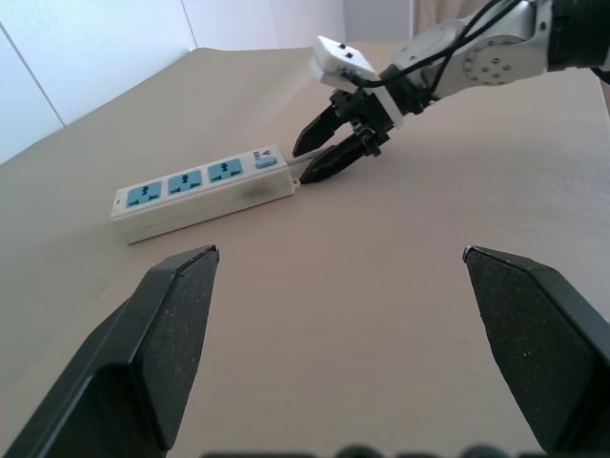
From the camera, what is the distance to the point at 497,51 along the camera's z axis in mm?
294

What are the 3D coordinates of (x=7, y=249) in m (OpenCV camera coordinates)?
(-0.329, 0.022, 0.403)

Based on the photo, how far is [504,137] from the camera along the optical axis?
1.312 feet

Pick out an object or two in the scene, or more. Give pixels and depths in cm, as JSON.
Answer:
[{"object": "strip", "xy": [201, 186], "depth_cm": 36.0}]

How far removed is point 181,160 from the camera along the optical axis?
0.484m

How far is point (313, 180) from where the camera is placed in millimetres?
391

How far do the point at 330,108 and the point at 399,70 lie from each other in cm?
7.7

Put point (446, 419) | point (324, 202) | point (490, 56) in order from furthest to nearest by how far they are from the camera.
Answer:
point (324, 202)
point (490, 56)
point (446, 419)

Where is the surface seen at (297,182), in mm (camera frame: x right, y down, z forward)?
(-8, -49, 394)

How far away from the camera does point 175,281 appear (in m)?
0.076

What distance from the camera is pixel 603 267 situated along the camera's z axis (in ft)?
0.847

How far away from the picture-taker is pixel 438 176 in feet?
1.211

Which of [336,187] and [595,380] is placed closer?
[595,380]

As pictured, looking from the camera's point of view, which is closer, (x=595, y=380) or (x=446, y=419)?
(x=595, y=380)

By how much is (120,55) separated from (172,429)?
2.691ft

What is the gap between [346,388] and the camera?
0.732 ft

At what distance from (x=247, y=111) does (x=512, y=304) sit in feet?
1.783

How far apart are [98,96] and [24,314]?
51.1cm
